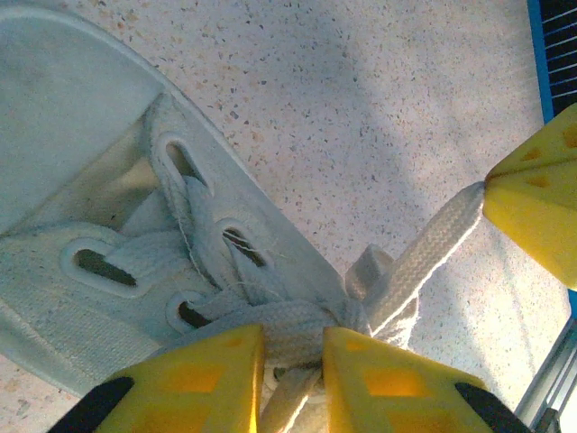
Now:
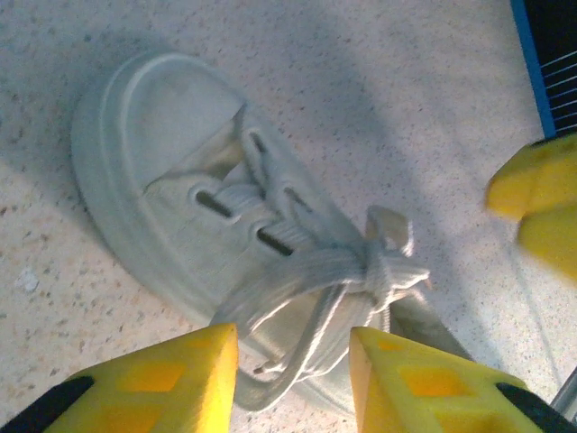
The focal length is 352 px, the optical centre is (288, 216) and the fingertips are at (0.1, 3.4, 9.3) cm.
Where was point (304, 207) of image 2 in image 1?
[253, 260]
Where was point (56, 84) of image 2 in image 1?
out of view
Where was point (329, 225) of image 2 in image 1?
[293, 286]
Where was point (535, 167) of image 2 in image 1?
out of view
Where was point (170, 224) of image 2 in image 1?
[32, 305]
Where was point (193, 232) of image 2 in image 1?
[72, 314]
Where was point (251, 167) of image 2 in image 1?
[169, 204]
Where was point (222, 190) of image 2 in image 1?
[119, 247]
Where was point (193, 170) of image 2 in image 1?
[66, 219]
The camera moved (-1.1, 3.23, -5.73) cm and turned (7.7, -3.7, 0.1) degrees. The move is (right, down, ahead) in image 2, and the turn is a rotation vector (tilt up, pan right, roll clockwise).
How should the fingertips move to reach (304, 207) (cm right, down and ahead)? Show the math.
Match in image 1: (253, 260)
Lens distortion: small
With the camera's turn undone = (253, 260) rotated by (-7.7, 3.7, -0.1) degrees = (275, 309)
Shift in y = 309 - 207 = 102 px
Pixels from centre = 309 - 216 = 93 px
Depth = (focal length × move down - pixels from centre × move ahead) / shift = (352 × 3.23 - 93 × (-5.73)) / 102 = (1136.96 - (-532.89)) / 102 = 1669.85 / 102 = 16.4 cm
Right of the camera = (x - centre x) × depth / focal length = (304 - 288) × 16.4 / 352 = 0.7 cm
Down from the camera = (y - centre y) × depth / focal length = (207 - 216) × 16.4 / 352 = -0.4 cm
From the fingertips = (right, down, depth) - fingertips = (0.7, -0.4, 16.4) - (0.1, 3.4, 9.3) = (0.6, -3.8, 7.1) cm
Would the fingertips close on that exact spot? no
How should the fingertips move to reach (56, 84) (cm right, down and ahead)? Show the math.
Match in image 1: out of view, so can't triangulate
Estimated depth ≈ 16.9 cm
Right of the camera ≈ -11.3 cm
Down from the camera ≈ -6.4 cm
From the fingertips = (right, down, depth) - fingertips = (-11.3, -6.4, 16.9) - (0.1, 3.4, 9.3) = (-11.4, -9.8, 7.6) cm
Would the fingertips close on that exact spot? no
